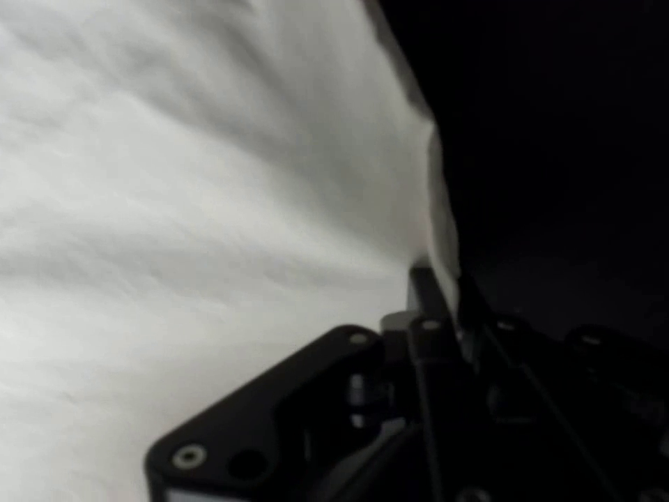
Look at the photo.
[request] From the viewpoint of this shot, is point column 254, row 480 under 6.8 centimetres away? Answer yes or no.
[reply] no
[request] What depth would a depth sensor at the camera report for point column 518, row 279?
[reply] 16.9 centimetres
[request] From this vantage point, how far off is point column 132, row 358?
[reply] 17.6 centimetres
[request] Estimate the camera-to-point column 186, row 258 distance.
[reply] 16.5 centimetres
